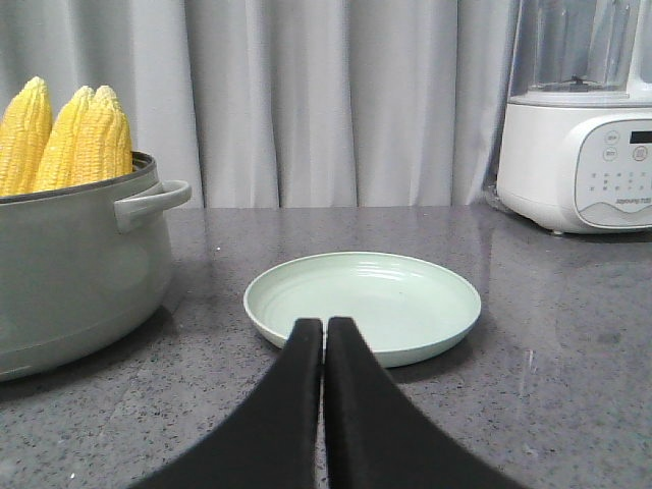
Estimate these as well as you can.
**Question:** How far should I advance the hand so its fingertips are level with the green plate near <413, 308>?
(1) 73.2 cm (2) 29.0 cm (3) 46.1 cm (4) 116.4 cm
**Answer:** 2

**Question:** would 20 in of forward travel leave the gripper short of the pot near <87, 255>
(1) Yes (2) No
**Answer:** 2

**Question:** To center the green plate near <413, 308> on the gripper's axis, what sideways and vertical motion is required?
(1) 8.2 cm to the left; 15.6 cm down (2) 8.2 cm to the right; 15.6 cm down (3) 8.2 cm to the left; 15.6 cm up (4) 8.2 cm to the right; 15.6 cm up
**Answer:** 2

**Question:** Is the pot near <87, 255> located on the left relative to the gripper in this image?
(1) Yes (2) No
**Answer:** 1

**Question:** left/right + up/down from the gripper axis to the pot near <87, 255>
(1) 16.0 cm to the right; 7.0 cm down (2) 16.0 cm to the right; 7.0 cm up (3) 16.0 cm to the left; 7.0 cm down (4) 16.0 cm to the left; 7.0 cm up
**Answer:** 3

